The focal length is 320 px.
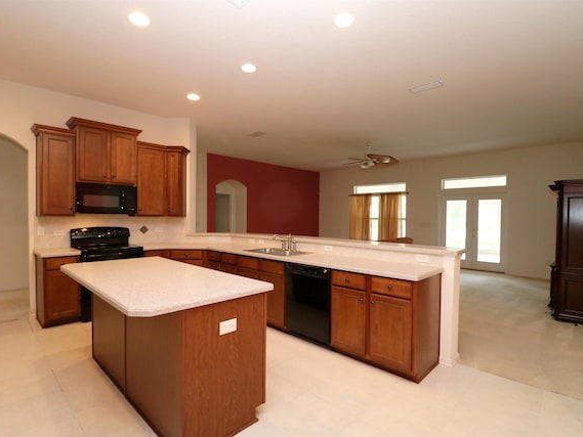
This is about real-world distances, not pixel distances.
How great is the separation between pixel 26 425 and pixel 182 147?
12.3 ft

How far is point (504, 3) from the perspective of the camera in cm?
224

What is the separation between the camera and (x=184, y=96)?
4053 millimetres

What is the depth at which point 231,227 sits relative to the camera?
8481 mm

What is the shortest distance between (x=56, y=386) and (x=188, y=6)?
2.98m

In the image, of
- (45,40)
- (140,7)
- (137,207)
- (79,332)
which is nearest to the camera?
(140,7)

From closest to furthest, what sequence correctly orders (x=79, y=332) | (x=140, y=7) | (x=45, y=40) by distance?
(x=140, y=7)
(x=45, y=40)
(x=79, y=332)

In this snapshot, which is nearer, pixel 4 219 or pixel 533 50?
pixel 533 50

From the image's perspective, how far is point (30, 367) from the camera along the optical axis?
8.47ft

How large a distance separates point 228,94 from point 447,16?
2.50 m

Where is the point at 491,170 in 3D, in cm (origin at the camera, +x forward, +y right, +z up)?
(713, 441, 106)

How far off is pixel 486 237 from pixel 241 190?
236 inches

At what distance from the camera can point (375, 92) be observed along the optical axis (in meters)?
3.86

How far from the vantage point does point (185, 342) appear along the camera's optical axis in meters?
1.66

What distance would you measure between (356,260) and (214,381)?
1.87 metres

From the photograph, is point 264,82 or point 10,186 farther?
point 10,186

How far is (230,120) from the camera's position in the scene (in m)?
5.00

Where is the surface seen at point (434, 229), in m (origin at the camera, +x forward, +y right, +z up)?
(7.97, 3.56, -0.28)

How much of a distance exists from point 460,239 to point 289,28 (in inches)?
271

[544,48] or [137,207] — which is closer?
[544,48]

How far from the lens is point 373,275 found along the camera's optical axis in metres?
2.69

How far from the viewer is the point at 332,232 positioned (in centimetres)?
1020

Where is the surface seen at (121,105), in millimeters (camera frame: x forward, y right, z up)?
(4407, -2401, 1591)
